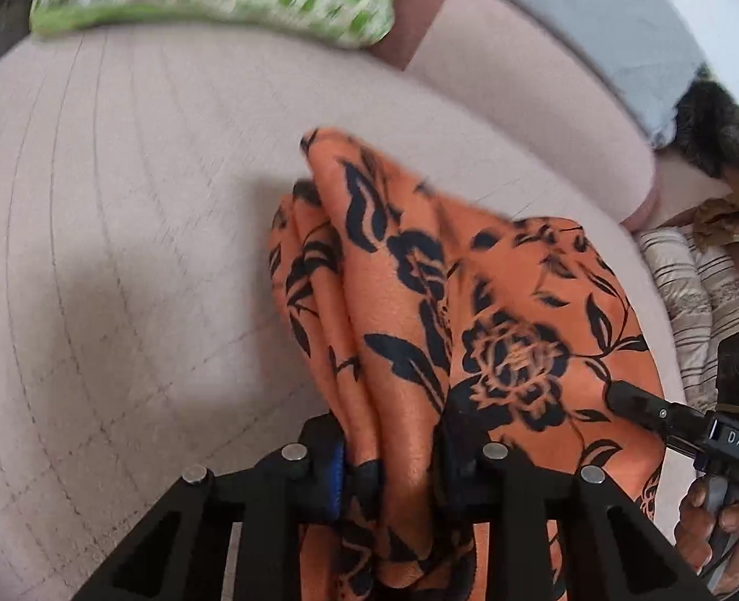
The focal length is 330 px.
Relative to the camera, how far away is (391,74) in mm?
415

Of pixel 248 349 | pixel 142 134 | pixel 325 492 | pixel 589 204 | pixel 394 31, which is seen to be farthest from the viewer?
pixel 589 204

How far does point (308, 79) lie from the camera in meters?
0.316

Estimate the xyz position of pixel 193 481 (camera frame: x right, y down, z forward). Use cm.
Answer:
(-4.3, 4.3, 6.3)

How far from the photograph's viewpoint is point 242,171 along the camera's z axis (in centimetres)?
23.3

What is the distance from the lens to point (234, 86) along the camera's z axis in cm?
26.4

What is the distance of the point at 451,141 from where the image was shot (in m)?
0.388

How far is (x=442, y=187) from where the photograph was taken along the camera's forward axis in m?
0.333

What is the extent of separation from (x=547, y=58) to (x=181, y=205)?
0.592m

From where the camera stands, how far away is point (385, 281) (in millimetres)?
105

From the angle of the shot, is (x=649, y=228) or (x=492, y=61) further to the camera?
(x=649, y=228)

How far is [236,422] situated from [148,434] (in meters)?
0.049

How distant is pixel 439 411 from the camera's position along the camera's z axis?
0.094m

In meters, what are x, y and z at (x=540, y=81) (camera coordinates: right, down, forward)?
(0.286, -0.380, 0.419)

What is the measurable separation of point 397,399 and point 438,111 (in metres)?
0.460

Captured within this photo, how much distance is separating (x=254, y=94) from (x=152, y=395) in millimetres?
287

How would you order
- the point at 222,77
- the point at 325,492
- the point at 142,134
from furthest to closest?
the point at 222,77
the point at 142,134
the point at 325,492

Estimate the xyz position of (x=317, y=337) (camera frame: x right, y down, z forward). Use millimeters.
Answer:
(-18, 13, 114)

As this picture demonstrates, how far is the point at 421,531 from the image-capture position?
76 millimetres

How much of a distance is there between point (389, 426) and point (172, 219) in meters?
0.201

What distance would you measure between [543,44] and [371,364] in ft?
2.032

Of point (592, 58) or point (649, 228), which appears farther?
point (649, 228)

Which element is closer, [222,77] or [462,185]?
[222,77]
